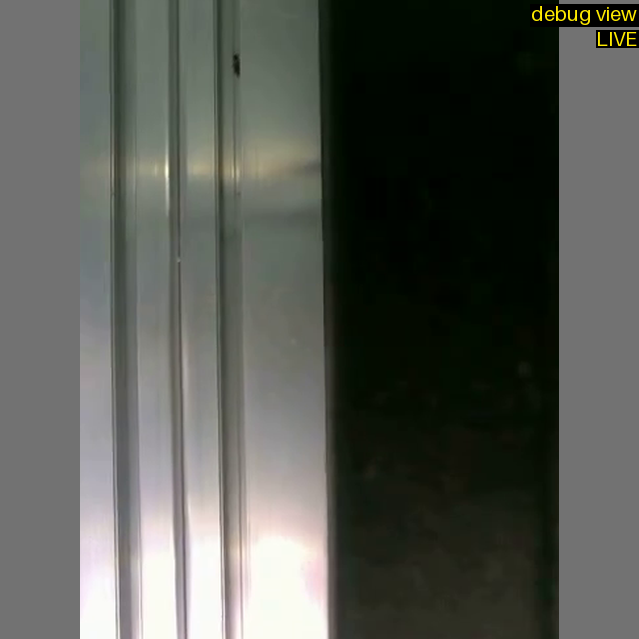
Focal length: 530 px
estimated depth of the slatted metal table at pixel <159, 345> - 7.8 inches
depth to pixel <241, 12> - 8.3 inches
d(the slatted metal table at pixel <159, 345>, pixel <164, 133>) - 3.2 inches
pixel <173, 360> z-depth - 7.8 inches
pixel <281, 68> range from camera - 8.2 inches
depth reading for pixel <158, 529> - 7.6 inches
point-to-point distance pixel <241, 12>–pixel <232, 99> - 1.4 inches
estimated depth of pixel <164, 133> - 8.0 inches
